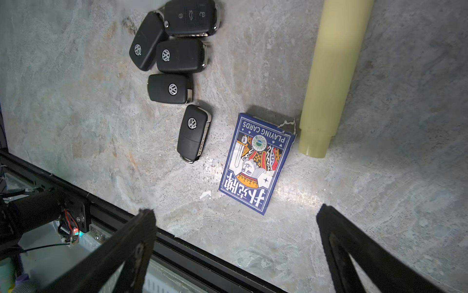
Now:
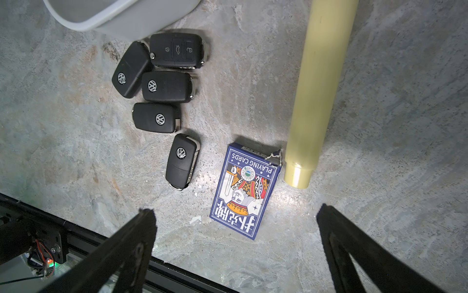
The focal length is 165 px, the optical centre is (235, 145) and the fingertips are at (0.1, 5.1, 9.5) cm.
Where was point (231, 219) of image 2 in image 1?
[241, 193]
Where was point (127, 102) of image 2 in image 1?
[143, 76]
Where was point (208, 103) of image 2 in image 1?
[220, 73]
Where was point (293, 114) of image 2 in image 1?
[310, 79]
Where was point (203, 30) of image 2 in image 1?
out of view
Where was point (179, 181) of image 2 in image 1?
[189, 153]
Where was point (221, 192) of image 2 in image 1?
[231, 163]
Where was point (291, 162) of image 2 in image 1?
[306, 128]
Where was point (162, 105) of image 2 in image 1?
[174, 75]
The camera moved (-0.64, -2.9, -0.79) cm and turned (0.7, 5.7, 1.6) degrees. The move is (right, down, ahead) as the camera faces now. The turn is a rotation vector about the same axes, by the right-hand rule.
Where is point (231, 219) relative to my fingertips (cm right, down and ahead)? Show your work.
In image 1: (241, 193)
Lens distortion: small
Without the rotation = (241, 193) rotated by (-0.7, -5.7, -1.6) degrees = (226, 195)
Parallax in y = 195 − 219 = -24 px
Pixels from centre = 195 − 145 = 50 px
Depth = (focal length × move down − pixels from centre × move ahead) / parallax = (165 × (-2.9) − 50 × (-0.79)) / (-24) = (-478.5 − (-39.5)) / (-24) = -439 / (-24) = 18.3 cm
Right of the camera ≈ -0.4 cm
Down from the camera ≈ 7.7 cm
Offset = (right, down, depth) − fingertips = (-0.4, 7.7, 18.3) − (0.1, 5.1, 9.5) = (-0.5, 2.6, 8.8) cm
Between the fingers? no
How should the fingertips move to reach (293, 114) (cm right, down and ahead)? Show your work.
In image 1: (310, 79)
Lens distortion: small
Without the rotation = (310, 79) rotated by (-0.7, -5.7, -1.6) degrees = (289, 82)
Parallax in y = 82 − 114 = -32 px
Pixels from centre = 82 − 145 = -63 px
Depth = (focal length × move down − pixels from centre × move ahead) / parallax = (165 × (-2.9) − (-63) × (-0.79)) / (-32) = (-478.5 − 49.77) / (-32) = -528.27 / (-32) = 16.5 cm
Right of the camera ≈ 5.8 cm
Down from the camera ≈ -2.9 cm
Offset = (right, down, depth) − fingertips = (5.8, -2.9, 16.5) − (0.1, 5.1, 9.5) = (5.7, -8.0, 7.0) cm
Between the fingers? no
